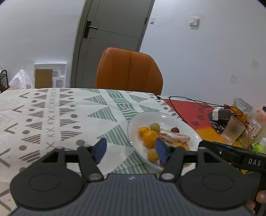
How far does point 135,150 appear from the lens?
21.2 centimetres

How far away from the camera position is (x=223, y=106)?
0.571 metres

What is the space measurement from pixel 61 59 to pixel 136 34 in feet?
3.413

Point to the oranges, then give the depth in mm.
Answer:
(150, 138), 260 mm

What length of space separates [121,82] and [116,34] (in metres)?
1.034

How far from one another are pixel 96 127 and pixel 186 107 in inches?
17.90

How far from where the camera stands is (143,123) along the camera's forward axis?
1.025 ft

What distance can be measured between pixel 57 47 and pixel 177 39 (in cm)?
136.6

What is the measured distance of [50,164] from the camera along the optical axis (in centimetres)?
6.1

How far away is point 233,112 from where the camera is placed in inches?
20.12

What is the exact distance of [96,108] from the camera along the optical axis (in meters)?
0.348

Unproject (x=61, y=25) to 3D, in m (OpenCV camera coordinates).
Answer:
(-0.834, -1.014, 1.018)

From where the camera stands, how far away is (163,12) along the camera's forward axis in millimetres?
1108

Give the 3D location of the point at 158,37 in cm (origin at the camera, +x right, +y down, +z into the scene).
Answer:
(31.8, -86.5, 124.5)

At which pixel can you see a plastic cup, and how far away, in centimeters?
(233, 131), 36.5 centimeters

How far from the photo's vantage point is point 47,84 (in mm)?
1288

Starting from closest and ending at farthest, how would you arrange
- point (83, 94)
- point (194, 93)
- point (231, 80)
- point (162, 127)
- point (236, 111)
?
point (162, 127)
point (83, 94)
point (236, 111)
point (231, 80)
point (194, 93)

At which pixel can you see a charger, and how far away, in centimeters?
(219, 114), 51.8 centimeters

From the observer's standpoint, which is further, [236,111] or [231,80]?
[231,80]

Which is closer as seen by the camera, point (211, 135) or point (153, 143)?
point (153, 143)
